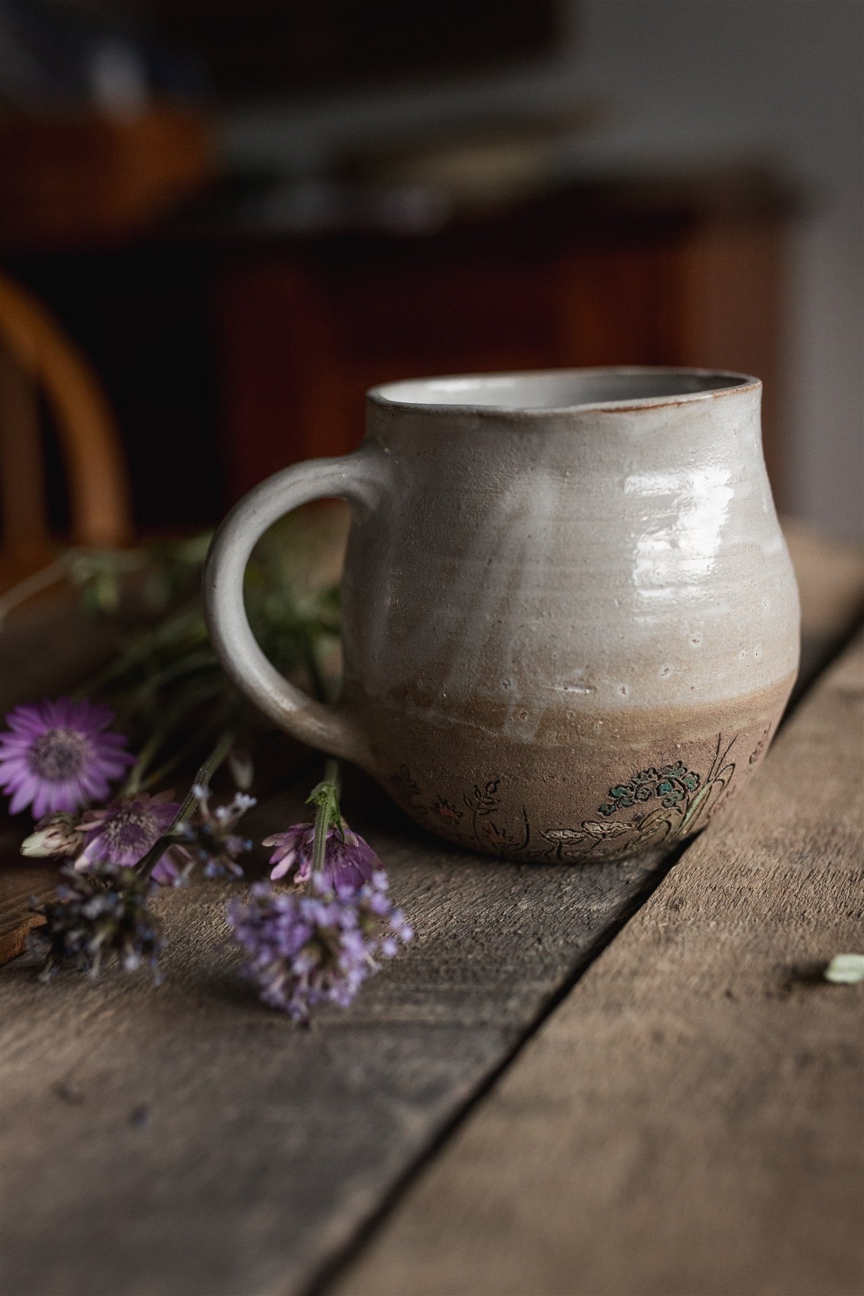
Determine the physical width of the ceramic mug near (542, 607). I need it in cm. 12.1 centimetres
What is the maximum extent of the mug rim in cm? 8.3 centimetres
